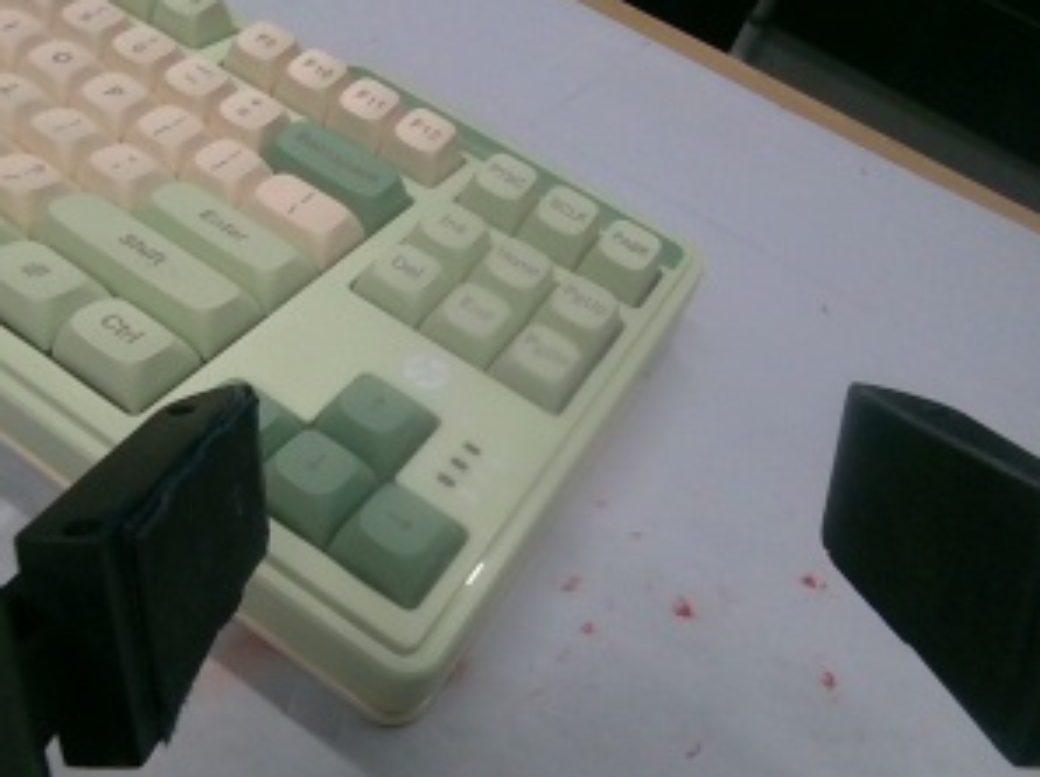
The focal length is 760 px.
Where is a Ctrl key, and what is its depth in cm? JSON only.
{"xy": [117, 348], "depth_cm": 14.5}
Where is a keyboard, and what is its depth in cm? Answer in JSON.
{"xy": [117, 204], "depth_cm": 17.5}
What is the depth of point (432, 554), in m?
0.137
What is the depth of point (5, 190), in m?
0.164
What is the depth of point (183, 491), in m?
0.075
